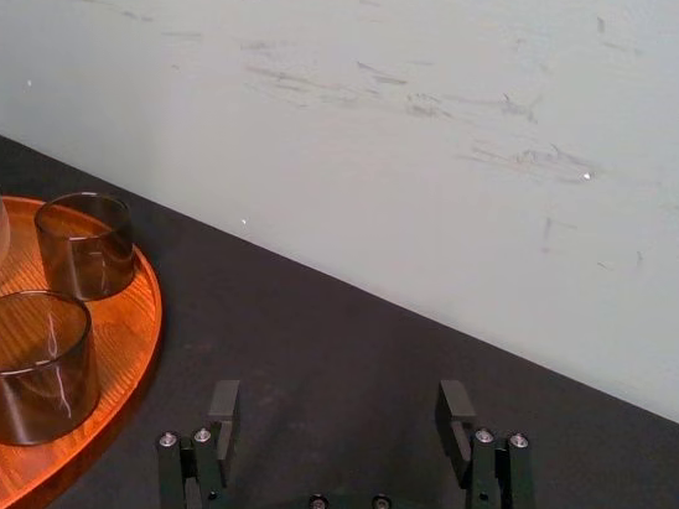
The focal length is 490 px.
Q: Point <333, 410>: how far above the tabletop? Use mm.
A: 0 mm
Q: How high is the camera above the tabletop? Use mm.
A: 262 mm
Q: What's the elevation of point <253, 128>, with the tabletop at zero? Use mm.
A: 109 mm
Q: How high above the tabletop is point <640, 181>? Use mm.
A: 159 mm
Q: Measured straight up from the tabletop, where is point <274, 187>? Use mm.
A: 61 mm
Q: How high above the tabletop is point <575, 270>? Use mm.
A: 82 mm
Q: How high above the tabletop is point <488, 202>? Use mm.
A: 112 mm
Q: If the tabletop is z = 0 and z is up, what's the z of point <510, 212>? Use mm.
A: 110 mm
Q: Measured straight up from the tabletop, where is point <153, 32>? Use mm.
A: 167 mm
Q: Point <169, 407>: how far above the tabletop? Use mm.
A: 0 mm
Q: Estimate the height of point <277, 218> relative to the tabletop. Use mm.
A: 32 mm
